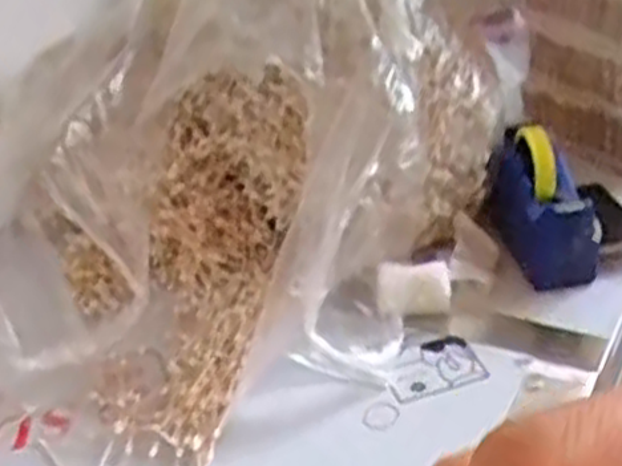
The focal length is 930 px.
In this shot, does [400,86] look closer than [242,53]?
Yes

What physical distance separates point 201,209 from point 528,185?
14.36 inches

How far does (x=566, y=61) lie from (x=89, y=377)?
31.41 inches

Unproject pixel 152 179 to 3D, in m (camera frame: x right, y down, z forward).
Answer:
(-0.169, -0.055, 1.048)

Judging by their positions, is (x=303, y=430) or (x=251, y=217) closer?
(x=303, y=430)

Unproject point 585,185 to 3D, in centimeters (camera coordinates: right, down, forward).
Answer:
(35.2, -6.3, 117.6)

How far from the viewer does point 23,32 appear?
5.549 feet

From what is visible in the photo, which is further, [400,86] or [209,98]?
[209,98]

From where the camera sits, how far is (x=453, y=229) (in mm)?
999

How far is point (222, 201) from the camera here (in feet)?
3.605

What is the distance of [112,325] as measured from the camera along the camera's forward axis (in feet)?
3.140

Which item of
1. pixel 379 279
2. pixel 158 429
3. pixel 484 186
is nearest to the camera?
pixel 158 429

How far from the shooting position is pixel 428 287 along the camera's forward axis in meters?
0.956

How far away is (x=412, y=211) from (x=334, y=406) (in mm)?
221

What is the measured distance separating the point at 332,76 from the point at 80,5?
0.852 m

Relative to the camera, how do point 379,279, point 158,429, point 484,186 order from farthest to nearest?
point 484,186 → point 379,279 → point 158,429

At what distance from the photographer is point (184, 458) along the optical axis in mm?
804

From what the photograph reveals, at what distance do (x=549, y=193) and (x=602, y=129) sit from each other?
213 mm

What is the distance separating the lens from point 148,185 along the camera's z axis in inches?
41.07

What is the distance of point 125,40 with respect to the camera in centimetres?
112.0

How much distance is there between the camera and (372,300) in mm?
932

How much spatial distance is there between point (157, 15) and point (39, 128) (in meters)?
0.195

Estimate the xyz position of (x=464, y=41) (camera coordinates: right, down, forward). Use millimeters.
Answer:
(166, -205, 1014)
